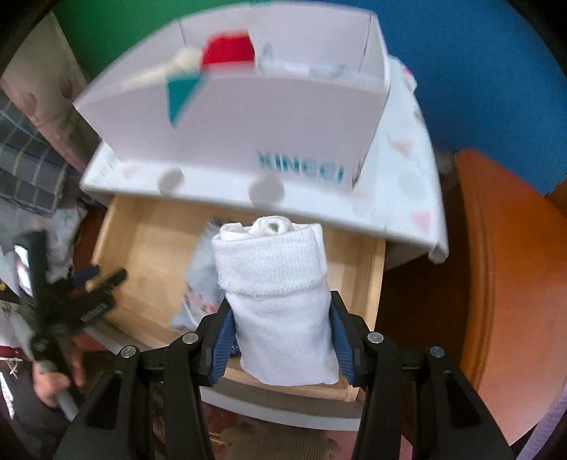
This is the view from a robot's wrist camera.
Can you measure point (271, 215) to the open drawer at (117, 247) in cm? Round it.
30cm
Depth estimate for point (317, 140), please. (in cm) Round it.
14cm
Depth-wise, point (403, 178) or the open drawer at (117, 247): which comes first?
point (403, 178)
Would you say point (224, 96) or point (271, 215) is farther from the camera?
point (271, 215)
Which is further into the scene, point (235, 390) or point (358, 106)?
point (235, 390)
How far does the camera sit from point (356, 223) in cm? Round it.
19cm
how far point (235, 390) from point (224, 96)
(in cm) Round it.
26cm
